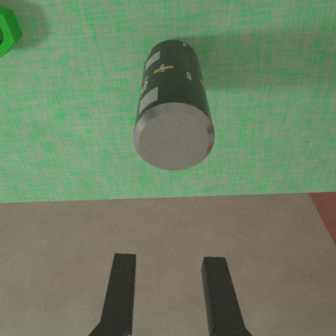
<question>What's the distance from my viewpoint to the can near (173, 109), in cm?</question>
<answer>Approximately 18.4 centimetres.</answer>
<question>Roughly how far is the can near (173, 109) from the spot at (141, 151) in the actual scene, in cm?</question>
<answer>Approximately 3.6 centimetres.</answer>
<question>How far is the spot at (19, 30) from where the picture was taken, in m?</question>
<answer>Approximately 0.276 metres.</answer>
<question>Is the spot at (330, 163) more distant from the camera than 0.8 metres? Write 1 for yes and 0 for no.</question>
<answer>0</answer>
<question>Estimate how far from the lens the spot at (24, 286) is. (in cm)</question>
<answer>Approximately 57.4 centimetres.</answer>
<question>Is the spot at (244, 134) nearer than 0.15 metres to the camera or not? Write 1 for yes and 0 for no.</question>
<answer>0</answer>
